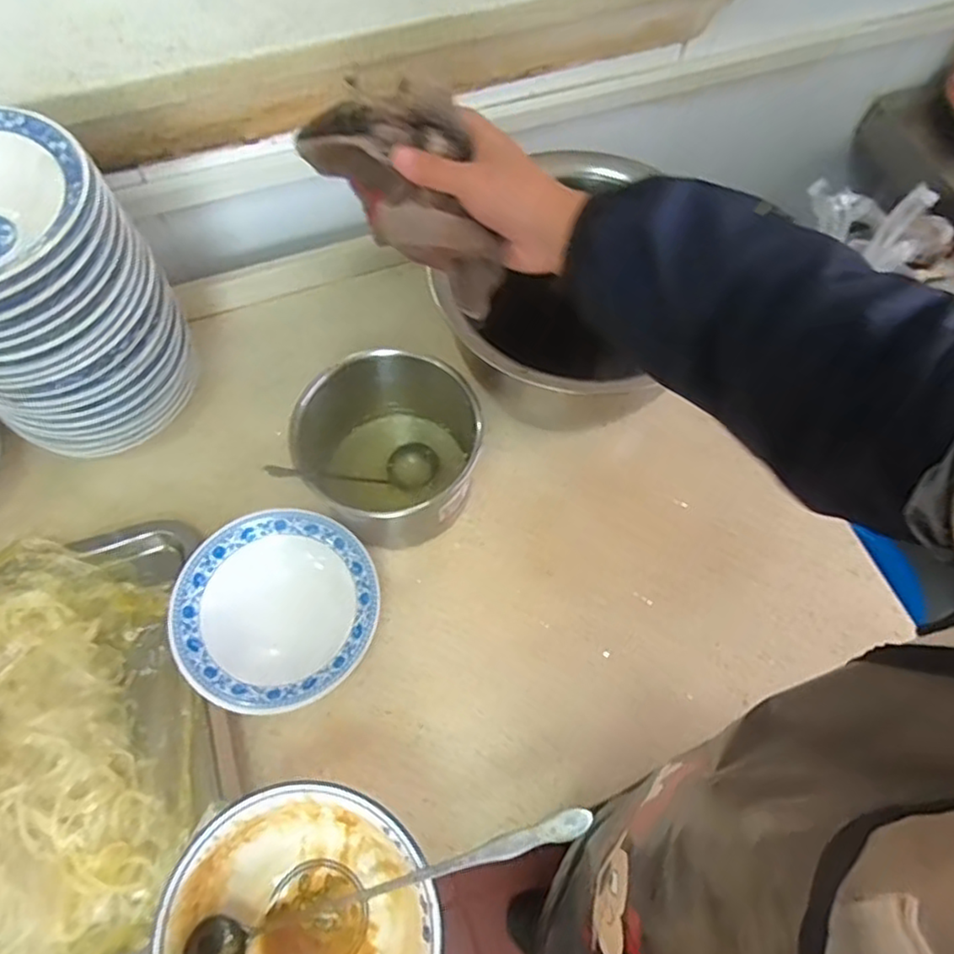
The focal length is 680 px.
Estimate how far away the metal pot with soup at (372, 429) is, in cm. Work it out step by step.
Opposite edges: (386, 349), (386, 549)
Actual size ≈ 17.8 cm
Apparent size = 549 - 349 = 200 px
Distance from the camera = focal length * actual size / apparent size = 680 * 17.8 / 200 = 60.5 cm
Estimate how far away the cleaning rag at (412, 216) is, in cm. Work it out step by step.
Opposite edges: (309, 120), (486, 317)
Actual size ≈ 17.3 cm
Apparent size = sqrt((486 - 309)^2 + (317 - 120)^2) = 265 px
Distance from the camera = focal length * actual size / apparent size = 680 * 17.3 / 265 = 44.4 cm
